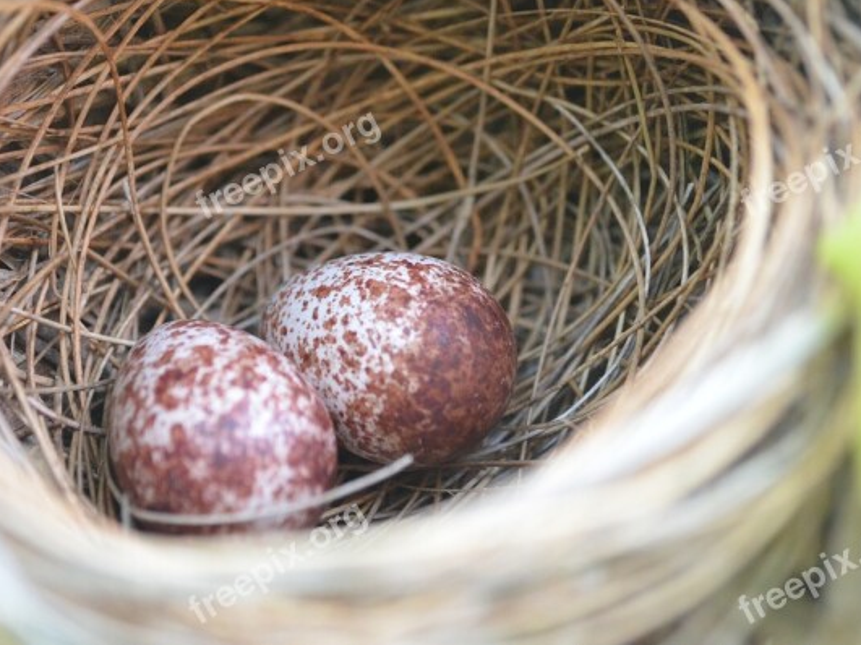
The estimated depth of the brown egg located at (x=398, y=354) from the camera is 4.9 inches.
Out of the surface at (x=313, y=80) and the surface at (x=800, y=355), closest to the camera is the surface at (x=800, y=355).
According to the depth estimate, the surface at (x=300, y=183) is 5.7 inches from the camera.
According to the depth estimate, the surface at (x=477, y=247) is 5.6 inches from the camera.
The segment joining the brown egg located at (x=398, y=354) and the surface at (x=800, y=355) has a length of 1.4 inches.
